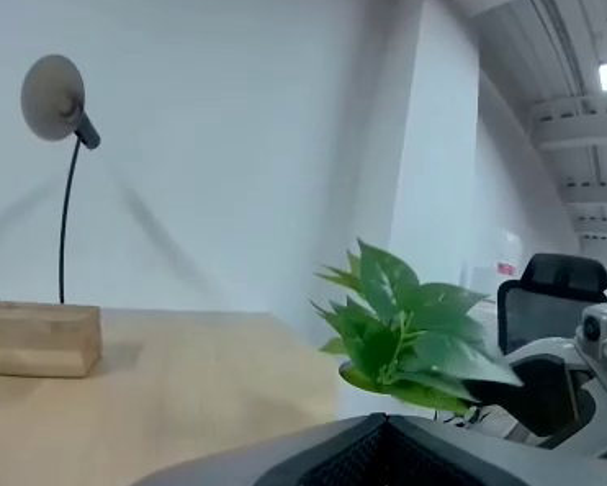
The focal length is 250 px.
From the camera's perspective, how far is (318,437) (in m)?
0.072

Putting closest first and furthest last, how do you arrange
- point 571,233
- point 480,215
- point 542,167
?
point 480,215
point 542,167
point 571,233

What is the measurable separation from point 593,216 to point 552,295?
527.1 centimetres

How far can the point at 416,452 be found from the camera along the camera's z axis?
0.189 feet

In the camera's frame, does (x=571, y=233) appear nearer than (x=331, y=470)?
No

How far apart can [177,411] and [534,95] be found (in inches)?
125.52

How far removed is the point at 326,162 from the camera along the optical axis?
0.983 m

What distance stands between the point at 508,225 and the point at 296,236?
1.910 meters

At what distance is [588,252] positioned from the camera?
2985mm

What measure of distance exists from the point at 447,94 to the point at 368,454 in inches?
52.95

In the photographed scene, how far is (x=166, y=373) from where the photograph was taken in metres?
0.342

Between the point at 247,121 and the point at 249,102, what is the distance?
7.3 centimetres

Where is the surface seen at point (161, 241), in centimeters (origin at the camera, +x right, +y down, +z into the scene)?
(-42.8, -1.8, 75.3)

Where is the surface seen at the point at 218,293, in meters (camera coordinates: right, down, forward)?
(-0.279, 0.154, 0.811)

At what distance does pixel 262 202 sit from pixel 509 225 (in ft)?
6.771

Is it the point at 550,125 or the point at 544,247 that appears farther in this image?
the point at 544,247

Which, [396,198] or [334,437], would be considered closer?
[334,437]

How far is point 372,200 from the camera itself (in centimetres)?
93.9

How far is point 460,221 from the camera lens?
98.7 centimetres

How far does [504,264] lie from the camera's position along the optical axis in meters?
1.018

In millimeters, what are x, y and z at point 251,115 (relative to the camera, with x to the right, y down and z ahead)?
(-191, -435, 866)

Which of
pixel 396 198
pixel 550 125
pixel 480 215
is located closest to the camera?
pixel 396 198

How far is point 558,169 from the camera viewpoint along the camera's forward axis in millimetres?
2454
